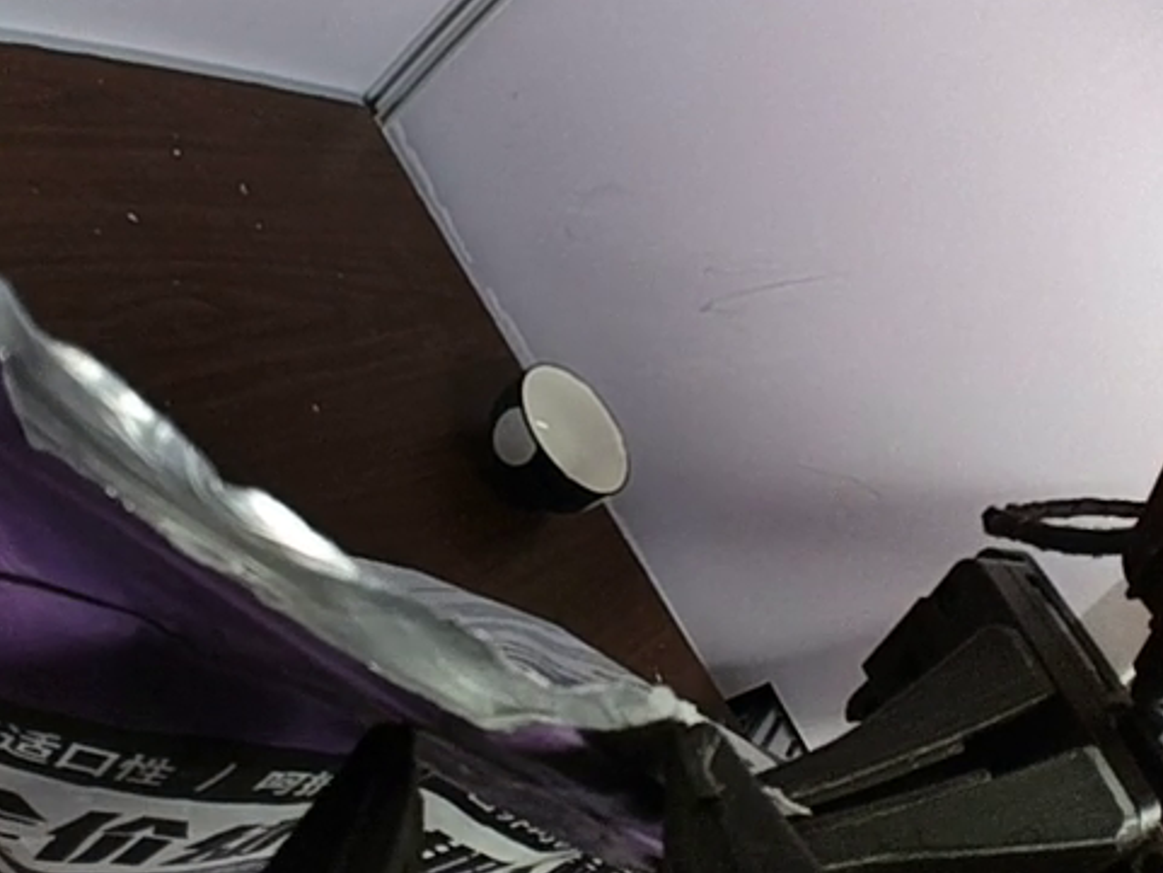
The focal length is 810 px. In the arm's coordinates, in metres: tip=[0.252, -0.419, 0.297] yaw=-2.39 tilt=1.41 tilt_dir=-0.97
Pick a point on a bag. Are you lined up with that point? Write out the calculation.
Bag: at (85, 656)
Where the gripper would land if it went straight down: (542, 763)
Offset right in the picture ≈ -0.051 m
Offset up in the picture ≈ 0.004 m
Picture right, in the arm's axes = (cos(yaw), sin(yaw)) = (cos(-2.39), sin(-2.39)) = (-0.731, -0.683)
Picture up, in the arm's axes = (-sin(yaw), cos(yaw)) = (0.683, -0.731)
Move = offset right * picture right + offset up * picture up = -0.051 * (-0.731, -0.683) + 0.004 * (0.683, -0.731) = (0.040, 0.032) m
Goal = tip + move = (0.252, -0.419) + (0.040, 0.032) = (0.292, -0.387) m
Distance to move = sqrt(0.040^2 + 0.032^2) = 0.051 m
Lined up (within 0.02 m)? 0.051 >= 0.02, so no
